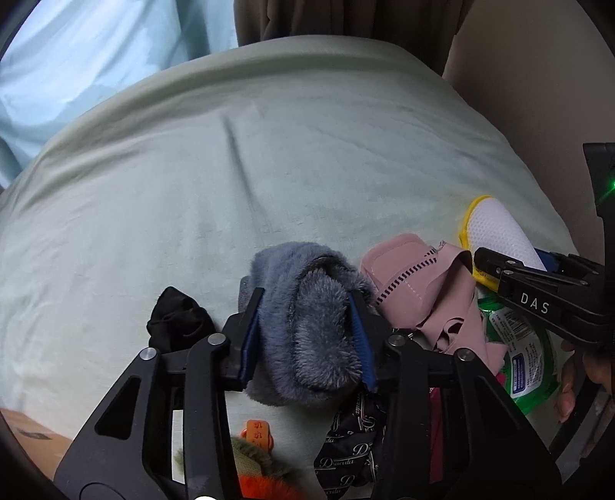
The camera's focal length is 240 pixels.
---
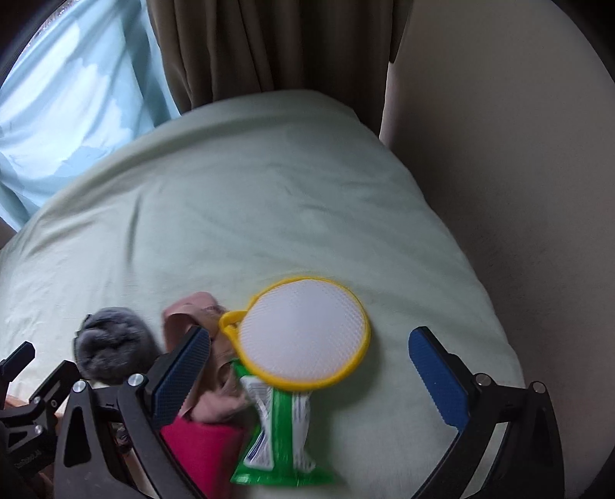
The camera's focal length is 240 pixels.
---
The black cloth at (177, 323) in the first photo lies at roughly 12.7 cm from the camera.
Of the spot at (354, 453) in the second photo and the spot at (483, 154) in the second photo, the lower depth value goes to the spot at (354, 453) in the second photo.
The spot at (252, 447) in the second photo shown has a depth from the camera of 13.2 cm.
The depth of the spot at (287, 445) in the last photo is 12.3 cm.
